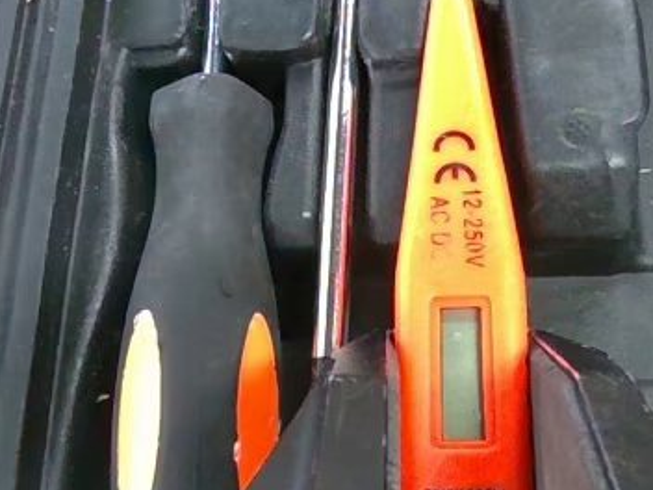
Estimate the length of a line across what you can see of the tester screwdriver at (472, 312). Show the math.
True size ≈ 1.7 cm
Edge pixels: (395, 314), (525, 312)
Size in pixels = sqrt((525 - 395)^2 + (314 - 312)^2) = 130 px
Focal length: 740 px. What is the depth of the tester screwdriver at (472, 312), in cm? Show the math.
Distance from the camera = focal length * true size / size in pixels = 740 * 1.7 / 130 = 9.7 cm
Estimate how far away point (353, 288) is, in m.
0.116
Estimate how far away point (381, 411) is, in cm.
7.8
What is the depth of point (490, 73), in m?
0.114
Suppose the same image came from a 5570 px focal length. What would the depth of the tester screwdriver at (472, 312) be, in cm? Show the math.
Distance from the camera = focal length * true size / size in pixels = 5570 * 1.7 / 130 = 72.8 cm
